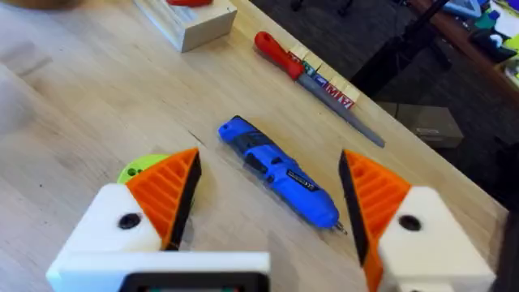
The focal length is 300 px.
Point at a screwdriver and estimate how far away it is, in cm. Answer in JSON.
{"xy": [280, 172], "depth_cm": 39.8}
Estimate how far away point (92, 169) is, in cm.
35.3
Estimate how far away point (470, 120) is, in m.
2.402
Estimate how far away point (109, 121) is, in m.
0.387
